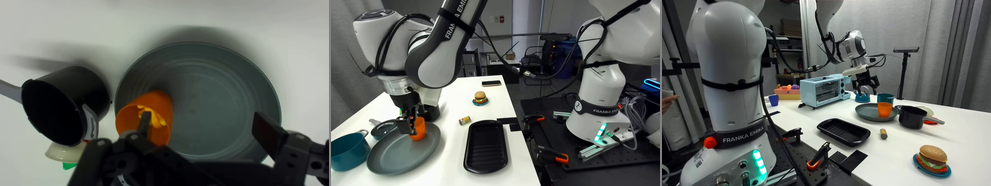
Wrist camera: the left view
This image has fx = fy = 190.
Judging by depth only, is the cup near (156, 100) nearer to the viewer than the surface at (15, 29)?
Yes.
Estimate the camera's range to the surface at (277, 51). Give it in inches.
The camera is 9.9 in from the surface at (277, 51).
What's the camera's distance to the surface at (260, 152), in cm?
Roughly 30.8 cm.
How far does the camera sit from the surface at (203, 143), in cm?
Around 34.4 cm.
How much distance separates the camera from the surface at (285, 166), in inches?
Depth: 3.3 in.
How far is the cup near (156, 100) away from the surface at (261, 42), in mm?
160 mm
